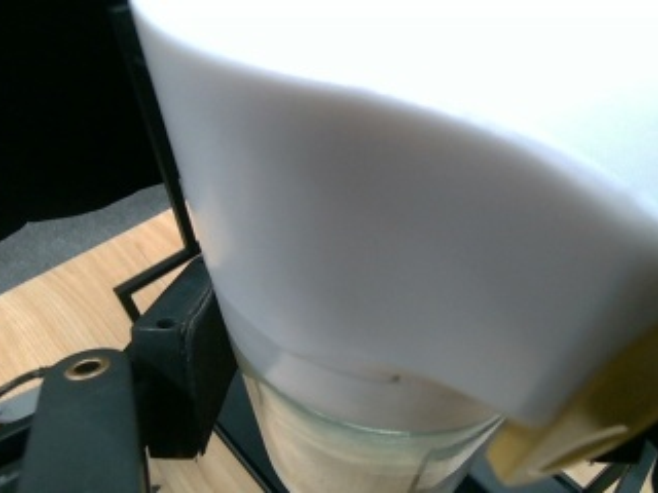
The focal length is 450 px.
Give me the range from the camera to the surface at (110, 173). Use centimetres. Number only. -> 123.3
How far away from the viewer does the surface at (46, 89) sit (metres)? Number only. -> 1.044
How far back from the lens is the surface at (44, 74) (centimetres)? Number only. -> 103.1
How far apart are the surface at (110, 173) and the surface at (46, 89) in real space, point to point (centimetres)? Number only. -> 25.7
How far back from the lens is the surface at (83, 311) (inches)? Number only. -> 20.9
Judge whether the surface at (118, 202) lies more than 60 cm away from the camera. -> Yes
